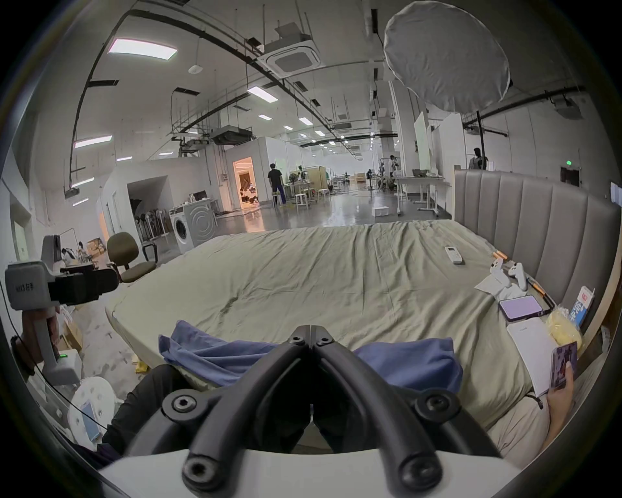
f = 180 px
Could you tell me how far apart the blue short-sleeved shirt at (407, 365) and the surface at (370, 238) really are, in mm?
My estimate is 768 millimeters.
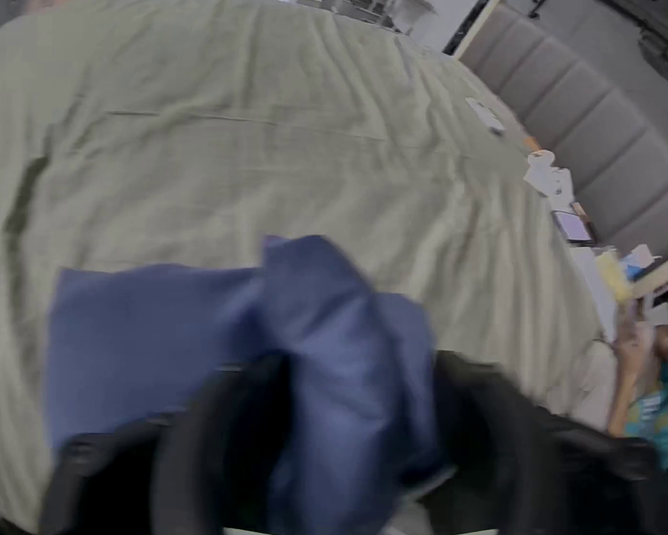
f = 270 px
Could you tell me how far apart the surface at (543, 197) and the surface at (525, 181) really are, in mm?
My estimate is 80 millimeters.
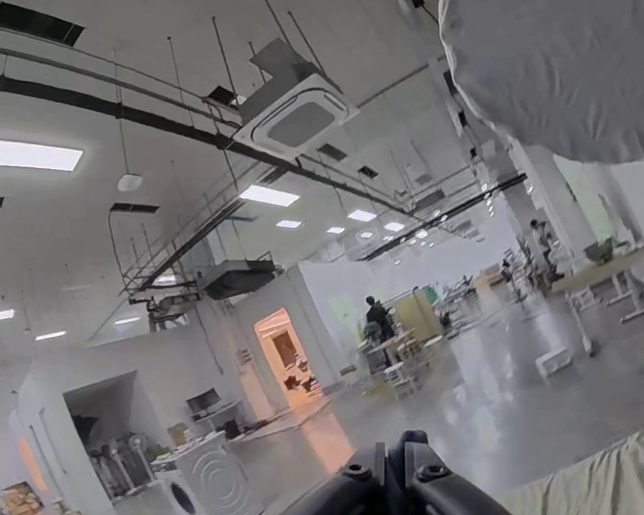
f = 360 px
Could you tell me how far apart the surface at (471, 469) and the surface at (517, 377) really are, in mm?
My estimate is 1579 millimeters.
